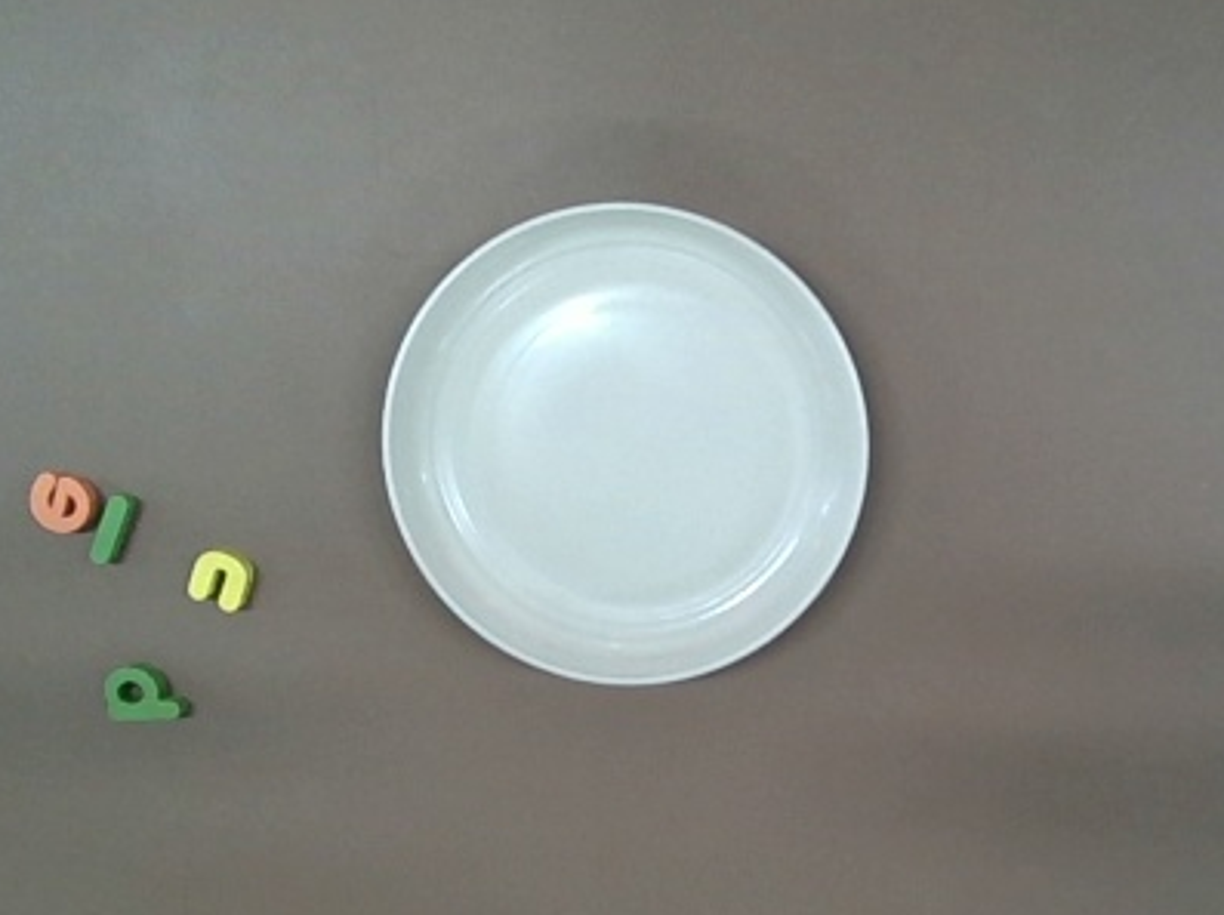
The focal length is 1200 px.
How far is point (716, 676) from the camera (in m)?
0.530
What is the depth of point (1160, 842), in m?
0.540
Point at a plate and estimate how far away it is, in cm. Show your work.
Pixel: (624, 417)
Edges: (383, 443), (867, 443)
Span in the image = 867 - 383 = 484 px
Real span ≈ 19.8 cm
Distance = focal length × real span / span in the image = 1200 × 19.8 / 484 = 49.1 cm
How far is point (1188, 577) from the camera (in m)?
0.522
